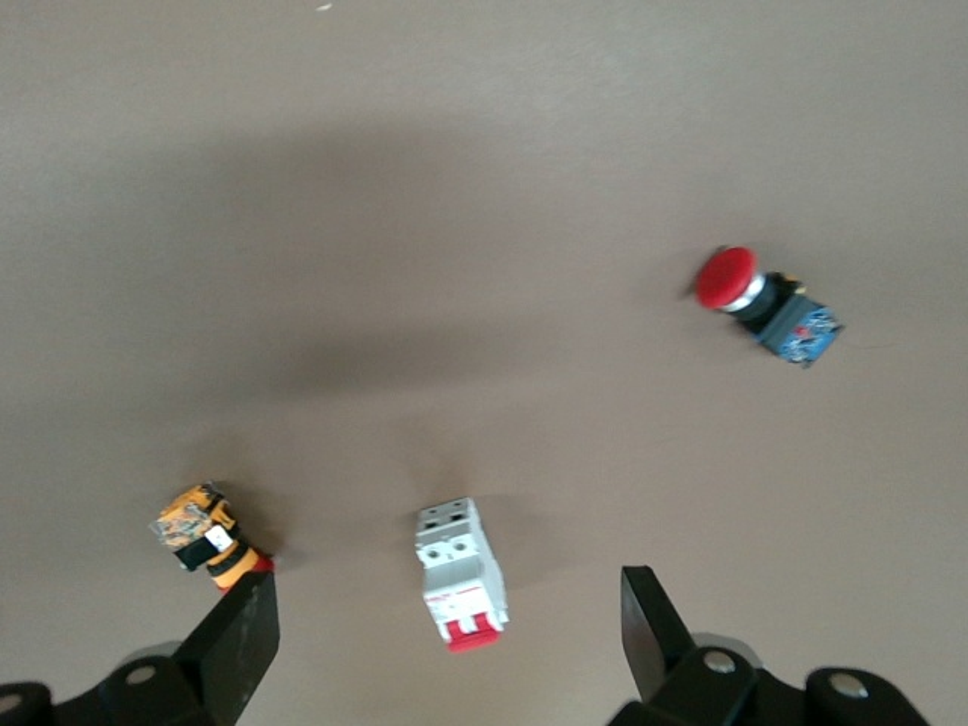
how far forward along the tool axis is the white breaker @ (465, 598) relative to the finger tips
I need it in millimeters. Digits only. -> 168
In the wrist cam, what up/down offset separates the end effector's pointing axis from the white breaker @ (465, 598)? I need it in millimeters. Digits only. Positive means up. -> -97
